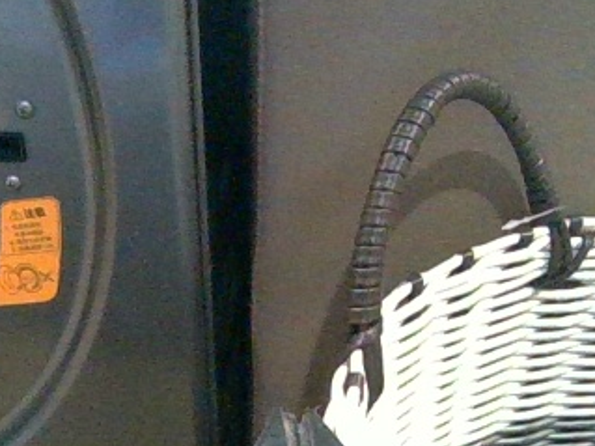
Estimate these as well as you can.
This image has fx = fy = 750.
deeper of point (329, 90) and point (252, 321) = point (252, 321)
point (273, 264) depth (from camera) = 0.387 m
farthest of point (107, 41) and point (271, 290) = point (271, 290)
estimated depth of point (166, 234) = 0.348 m
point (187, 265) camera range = 0.358 m
